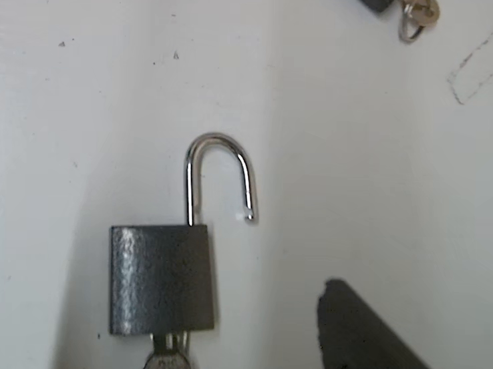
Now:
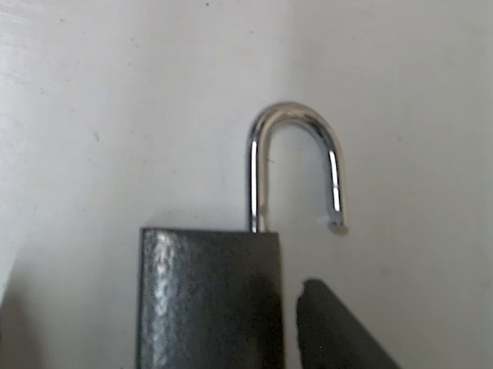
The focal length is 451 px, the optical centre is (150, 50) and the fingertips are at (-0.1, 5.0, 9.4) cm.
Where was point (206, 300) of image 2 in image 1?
[157, 273]
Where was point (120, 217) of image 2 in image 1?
[93, 222]
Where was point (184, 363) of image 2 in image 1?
[143, 317]
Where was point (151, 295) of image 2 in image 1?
[119, 273]
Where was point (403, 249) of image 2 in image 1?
[297, 234]
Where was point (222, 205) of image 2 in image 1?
[167, 208]
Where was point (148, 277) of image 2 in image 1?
[116, 260]
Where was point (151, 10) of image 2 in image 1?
[112, 69]
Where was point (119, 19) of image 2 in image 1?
[89, 76]
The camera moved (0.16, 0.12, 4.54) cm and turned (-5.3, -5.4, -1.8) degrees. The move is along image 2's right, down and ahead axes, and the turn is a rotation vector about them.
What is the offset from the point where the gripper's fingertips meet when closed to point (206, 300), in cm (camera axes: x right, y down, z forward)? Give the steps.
Same point in image 1: (157, 273)
Lens distortion: small
Corrected for the turn = (157, 273) rotated by (5.3, 5.4, 1.8) degrees = (192, 225)
Shift in y = 225 - 300 = -75 px
Pixels from centre = 225 - 50 = 175 px
Depth = (focal length · move down - pixels from centre · move ahead) / shift = (451 · 0.12 - 175 · 4.54) / (-75) = (54.12 - 794.5) / (-75) = -740.38 / (-75) = 9.9 cm
Right of the camera ≈ 1.2 cm
Down from the camera ≈ 5.1 cm
From the fingertips = (right, down, depth) - fingertips = (1.2, 5.1, 9.9) - (-0.1, 5.0, 9.4) = (1.3, 0.1, 0.5) cm
Would the fingertips close on that exact spot? yes
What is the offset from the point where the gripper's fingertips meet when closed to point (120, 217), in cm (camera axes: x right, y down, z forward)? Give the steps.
Same point in image 1: (93, 222)
Lens distortion: small
Corrected for the turn = (93, 222) rotated by (5.3, 5.4, 1.8) degrees = (132, 173)
Shift in y = 173 - 217 = -44 px
Pixels from centre = 173 - 50 = 123 px
Depth = (focal length · move down - pixels from centre · move ahead) / shift = (451 · 0.12 - 123 · 4.54) / (-44) = (54.12 - 558.42) / (-44) = -504.3 / (-44) = 11.5 cm
Right of the camera ≈ -0.8 cm
Down from the camera ≈ 4.0 cm
From the fingertips = (right, down, depth) - fingertips = (-0.8, 4.0, 11.5) - (-0.1, 5.0, 9.4) = (-0.7, -1.0, 2.1) cm
Would the fingertips close on that exact spot? no
